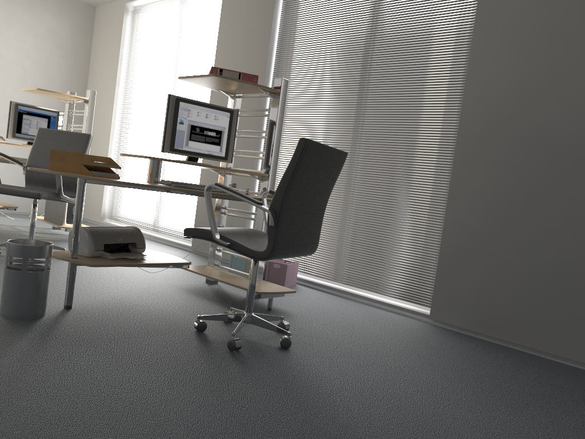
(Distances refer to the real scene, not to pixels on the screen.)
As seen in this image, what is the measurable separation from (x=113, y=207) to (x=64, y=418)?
5.57m

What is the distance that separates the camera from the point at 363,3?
4.21 meters

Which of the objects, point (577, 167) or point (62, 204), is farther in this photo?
point (62, 204)

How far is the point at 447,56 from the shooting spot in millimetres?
3696

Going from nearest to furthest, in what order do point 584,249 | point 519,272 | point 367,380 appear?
point 367,380 → point 584,249 → point 519,272

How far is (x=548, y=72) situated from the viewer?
125 inches

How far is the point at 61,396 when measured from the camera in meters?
1.72

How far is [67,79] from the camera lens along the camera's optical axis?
6.99 m

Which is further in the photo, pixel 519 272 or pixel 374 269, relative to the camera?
pixel 374 269

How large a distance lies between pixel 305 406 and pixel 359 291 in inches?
91.7

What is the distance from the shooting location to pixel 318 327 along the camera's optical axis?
10.1ft

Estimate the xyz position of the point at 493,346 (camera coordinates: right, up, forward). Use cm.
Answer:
(126, -80, 318)

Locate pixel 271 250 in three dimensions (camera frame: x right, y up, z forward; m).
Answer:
(-0.10, -0.15, 2.37)

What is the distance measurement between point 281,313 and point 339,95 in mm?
2018

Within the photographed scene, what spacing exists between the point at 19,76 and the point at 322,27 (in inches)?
169

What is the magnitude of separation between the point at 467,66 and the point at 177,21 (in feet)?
12.2

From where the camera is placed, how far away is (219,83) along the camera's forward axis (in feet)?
11.3

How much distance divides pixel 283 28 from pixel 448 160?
2.18 metres

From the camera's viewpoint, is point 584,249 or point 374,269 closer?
point 584,249

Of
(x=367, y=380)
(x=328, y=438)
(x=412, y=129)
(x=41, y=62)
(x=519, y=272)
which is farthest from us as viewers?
(x=41, y=62)

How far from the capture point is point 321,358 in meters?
2.51

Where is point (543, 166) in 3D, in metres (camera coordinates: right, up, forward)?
(1.57, 0.33, 3.17)

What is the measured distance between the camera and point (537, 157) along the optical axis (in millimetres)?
3193
